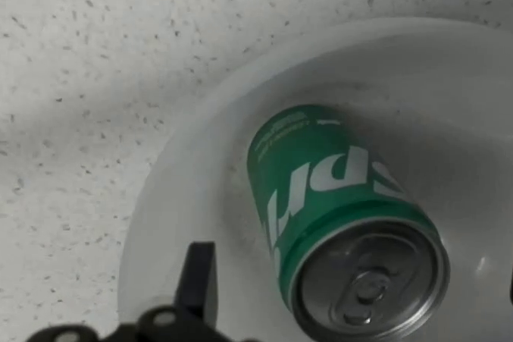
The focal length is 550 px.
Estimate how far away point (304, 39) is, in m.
0.244
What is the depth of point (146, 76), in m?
0.241
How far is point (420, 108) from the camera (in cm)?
26.8
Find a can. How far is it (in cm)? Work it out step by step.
Pixel: (358, 255)
Endpoints: (275, 273), (398, 183)
Size in pixels = sqrt((398 - 275)^2 + (273 - 183)^2) = 152 px
Real size: about 5.1 cm
Distance = focal length * real size / size in pixels = 550 * 5.1 / 152 = 18.5 cm
